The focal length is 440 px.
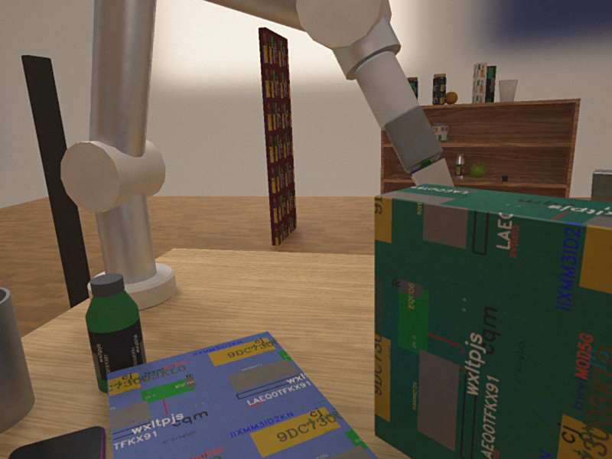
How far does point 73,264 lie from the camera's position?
201.2 cm

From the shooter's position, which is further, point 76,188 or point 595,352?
point 76,188

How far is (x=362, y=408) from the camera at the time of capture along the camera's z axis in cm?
40.0

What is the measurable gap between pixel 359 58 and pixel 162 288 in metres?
0.41

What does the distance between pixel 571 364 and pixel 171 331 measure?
454 mm

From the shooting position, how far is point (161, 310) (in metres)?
0.62

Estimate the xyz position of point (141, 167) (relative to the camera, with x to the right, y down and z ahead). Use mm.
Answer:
(-228, -85, 604)

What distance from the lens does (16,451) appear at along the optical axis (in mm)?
353

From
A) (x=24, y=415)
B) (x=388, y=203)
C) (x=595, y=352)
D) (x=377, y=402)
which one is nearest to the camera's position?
(x=595, y=352)

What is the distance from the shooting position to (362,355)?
1.592ft

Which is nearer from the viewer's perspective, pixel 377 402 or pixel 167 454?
pixel 167 454

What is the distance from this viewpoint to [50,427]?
1.287 ft

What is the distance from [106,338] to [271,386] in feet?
0.55

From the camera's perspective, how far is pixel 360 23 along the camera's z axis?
1.544ft

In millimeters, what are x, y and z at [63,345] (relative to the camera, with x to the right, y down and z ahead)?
(-297, 142, 535)

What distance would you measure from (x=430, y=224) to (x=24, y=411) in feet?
1.32

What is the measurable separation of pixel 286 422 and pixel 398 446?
0.09 meters

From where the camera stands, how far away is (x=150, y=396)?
37.9 cm

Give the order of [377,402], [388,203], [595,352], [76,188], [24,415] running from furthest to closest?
[76,188], [24,415], [377,402], [388,203], [595,352]

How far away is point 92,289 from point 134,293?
195mm

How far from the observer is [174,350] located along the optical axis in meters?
0.51

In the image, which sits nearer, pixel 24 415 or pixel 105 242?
pixel 24 415

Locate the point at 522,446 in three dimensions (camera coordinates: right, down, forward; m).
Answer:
(0.132, 0.132, 0.267)
